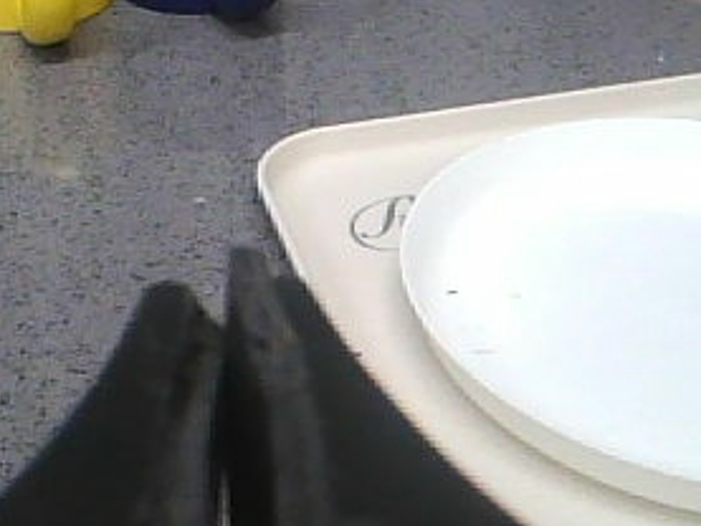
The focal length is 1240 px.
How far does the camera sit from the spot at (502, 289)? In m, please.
Approximately 0.422 meters.

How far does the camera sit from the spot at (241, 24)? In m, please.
Approximately 0.597 meters.

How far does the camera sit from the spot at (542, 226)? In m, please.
Approximately 0.452 meters.

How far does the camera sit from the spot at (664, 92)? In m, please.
Approximately 0.520 meters.

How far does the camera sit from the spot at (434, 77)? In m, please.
Approximately 0.552 meters.

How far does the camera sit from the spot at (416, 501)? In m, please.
Approximately 0.082 meters.

